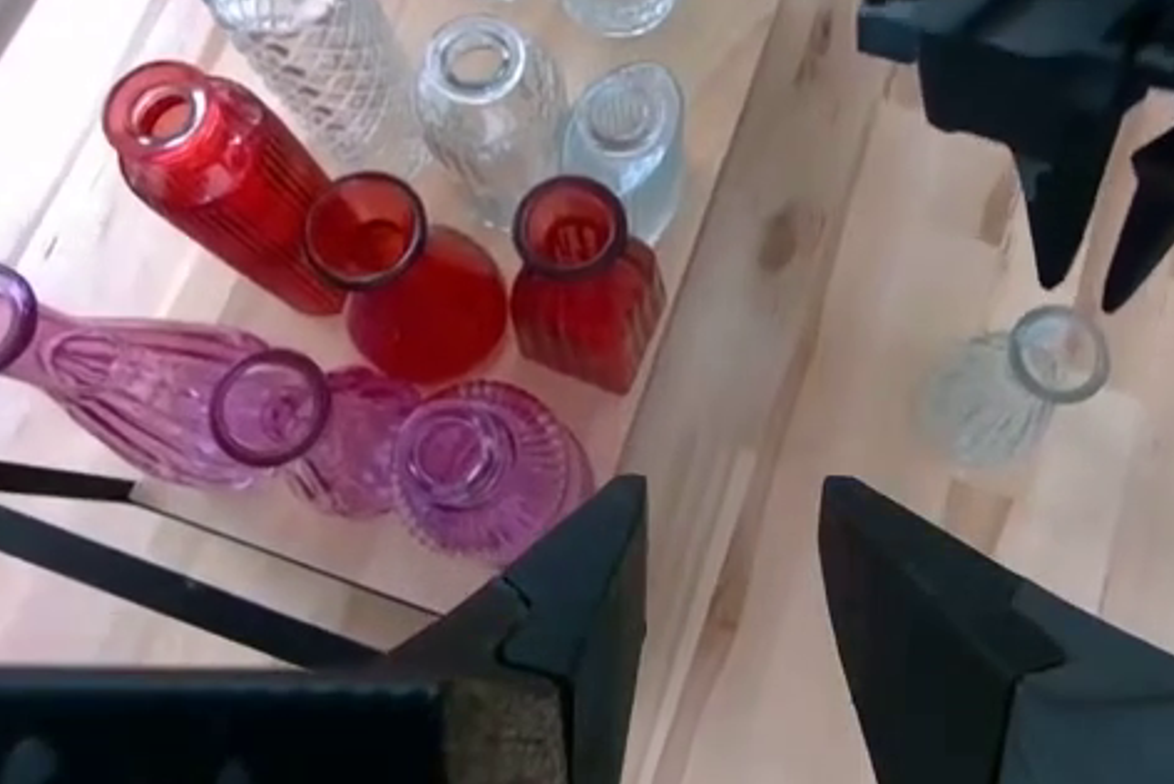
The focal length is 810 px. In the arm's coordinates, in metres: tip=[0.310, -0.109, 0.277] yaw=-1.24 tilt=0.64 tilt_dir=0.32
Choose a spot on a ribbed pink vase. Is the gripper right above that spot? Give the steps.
Ribbed pink vase: pixel (493, 464)
Going straight down, the gripper lands at: (689, 585)
Gap right in the image ≈ -0.061 m
Gap up in the image ≈ 0.028 m
Image right, in the arm's axes = (cos(yaw), sin(yaw)) = (cos(-1.24), sin(-1.24)) = (0.325, -0.946)
Image up, in the arm's axes = (-sin(yaw), cos(yaw)) = (0.946, 0.325)
Move = gap right × image right + gap up × image up = -0.061 × (0.325, -0.946) + 0.028 × (0.946, 0.325) = (0.007, 0.067) m
Goal = tip + move = (0.310, -0.109) + (0.007, 0.067) = (0.317, -0.042) m
Distance to move = √(0.007² + 0.067²) = 0.067 m
Lined up (within 0.02 m)? 0.067 ≥ 0.02, so no
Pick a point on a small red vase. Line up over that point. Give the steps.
Small red vase: pixel (414, 270)
Going straight down, the gripper lands at: (689, 585)
Gap right in the image ≈ -0.097 m
Gap up in the image ≈ 0.099 m
Image right, in the arm's axes = (cos(yaw), sin(yaw)) = (cos(-1.24), sin(-1.24)) = (0.325, -0.946)
Image up, in the arm's axes = (-sin(yaw), cos(yaw)) = (0.946, 0.325)
Move = gap right × image right + gap up × image up = -0.097 × (0.325, -0.946) + 0.099 × (0.946, 0.325) = (0.062, 0.124) m
Goal = tip + move = (0.310, -0.109) + (0.062, 0.124) = (0.372, 0.015) m
Distance to move = √(0.062² + 0.124²) = 0.139 m
Lined up already (within 0.02 m)? 0.139 ≥ 0.02, so no
